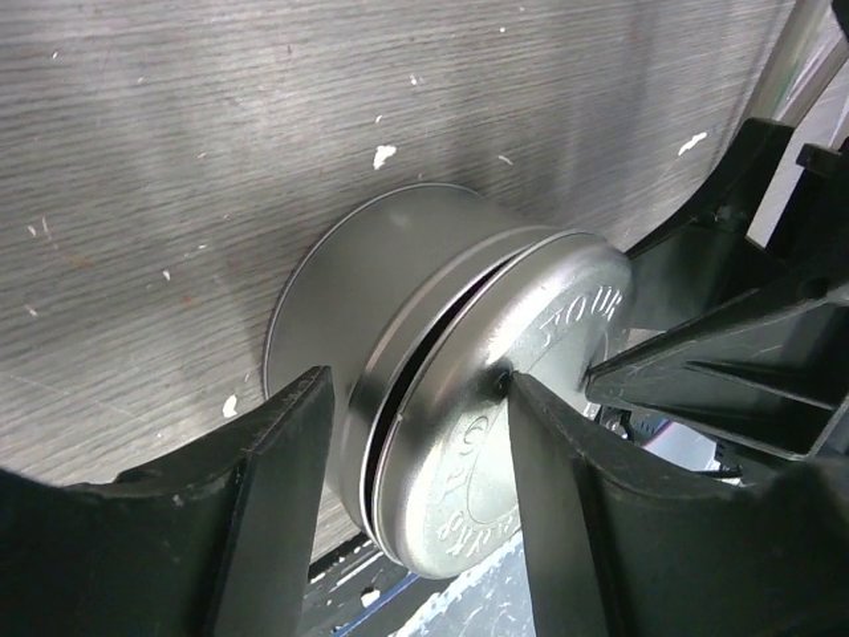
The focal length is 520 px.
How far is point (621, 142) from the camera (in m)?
0.275
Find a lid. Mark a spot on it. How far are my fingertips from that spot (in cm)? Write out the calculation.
Where the fingertips would meet: at (417, 379), depth ~ 14.9 cm
Lid: at (544, 319), depth ~ 15.7 cm
Ahead = object depth - fingertip depth = 15.7 - 14.9 = 0.8 cm
Right of the fingertips ~ 3.8 cm
Down from the fingertips ~ -1.7 cm
Total distance = sqrt(ahead**2 + right**2 + down**2) = sqrt(0.8**2 + 3.8**2 + (-1.7)**2) = 4.2 cm
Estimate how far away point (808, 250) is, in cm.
19.8
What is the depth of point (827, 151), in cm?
20.2
